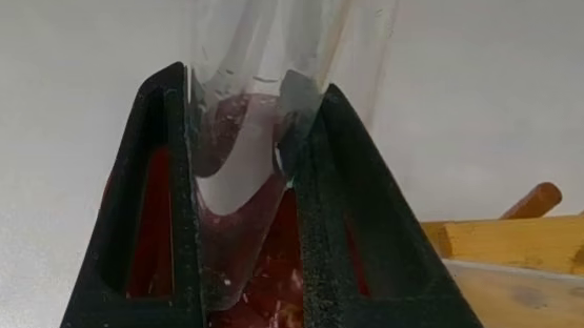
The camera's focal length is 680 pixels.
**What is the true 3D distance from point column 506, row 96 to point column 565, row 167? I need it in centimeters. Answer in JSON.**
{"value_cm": 4.0}

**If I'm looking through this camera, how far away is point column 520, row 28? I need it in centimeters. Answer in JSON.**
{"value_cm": 34.6}

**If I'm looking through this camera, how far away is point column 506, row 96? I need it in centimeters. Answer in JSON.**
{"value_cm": 32.5}

